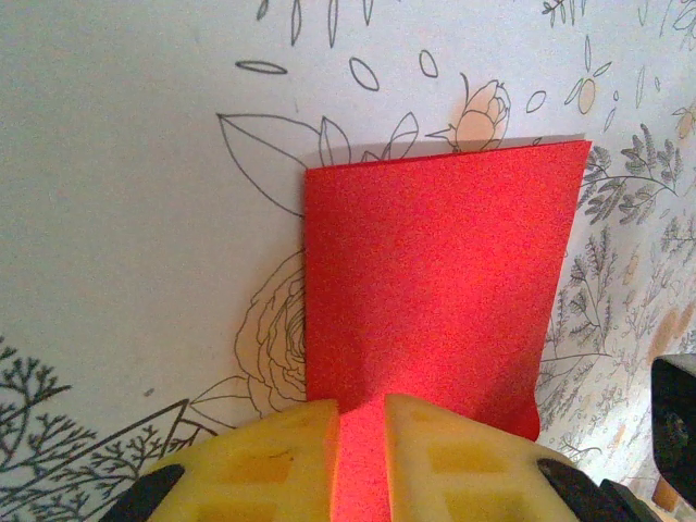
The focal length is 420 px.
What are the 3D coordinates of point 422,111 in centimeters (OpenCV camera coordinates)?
(1.4, -2.9, 8.2)

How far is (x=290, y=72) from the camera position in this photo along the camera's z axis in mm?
64

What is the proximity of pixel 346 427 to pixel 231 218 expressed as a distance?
5.7 cm

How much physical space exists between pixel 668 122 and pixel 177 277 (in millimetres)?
185

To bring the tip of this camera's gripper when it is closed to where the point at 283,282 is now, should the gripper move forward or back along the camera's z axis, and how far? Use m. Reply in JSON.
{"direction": "back", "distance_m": 0.019}

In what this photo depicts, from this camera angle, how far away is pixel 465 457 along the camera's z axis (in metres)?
0.07

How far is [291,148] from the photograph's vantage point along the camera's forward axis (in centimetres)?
6.8

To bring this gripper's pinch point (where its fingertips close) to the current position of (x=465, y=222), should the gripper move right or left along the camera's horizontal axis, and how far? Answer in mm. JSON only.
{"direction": "right", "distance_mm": 25}

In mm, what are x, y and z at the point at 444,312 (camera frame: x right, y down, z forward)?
(23, 13, 105)

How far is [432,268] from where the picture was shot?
9.7 cm

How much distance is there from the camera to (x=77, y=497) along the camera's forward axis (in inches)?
2.51

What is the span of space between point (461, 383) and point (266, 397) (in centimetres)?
6.3

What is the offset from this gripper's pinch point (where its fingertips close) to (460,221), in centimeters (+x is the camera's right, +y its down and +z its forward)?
(2.3, -4.4, 0.4)

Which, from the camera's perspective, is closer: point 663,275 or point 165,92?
point 165,92

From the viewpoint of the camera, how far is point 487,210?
0.10 meters

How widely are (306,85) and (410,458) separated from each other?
60 millimetres

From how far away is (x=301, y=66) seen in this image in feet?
0.21

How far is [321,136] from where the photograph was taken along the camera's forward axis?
0.231 ft

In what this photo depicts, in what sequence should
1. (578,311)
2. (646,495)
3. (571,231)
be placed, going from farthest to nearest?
(646,495) > (578,311) > (571,231)

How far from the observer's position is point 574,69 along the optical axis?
110mm

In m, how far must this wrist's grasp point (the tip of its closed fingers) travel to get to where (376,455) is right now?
0.02

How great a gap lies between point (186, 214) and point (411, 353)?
2.49 inches

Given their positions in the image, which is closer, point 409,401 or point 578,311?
point 409,401

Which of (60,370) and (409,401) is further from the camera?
(409,401)

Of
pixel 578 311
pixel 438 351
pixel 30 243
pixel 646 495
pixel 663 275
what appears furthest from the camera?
pixel 646 495

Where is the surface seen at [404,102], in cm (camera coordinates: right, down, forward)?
(1.0, -3.0, 7.9)
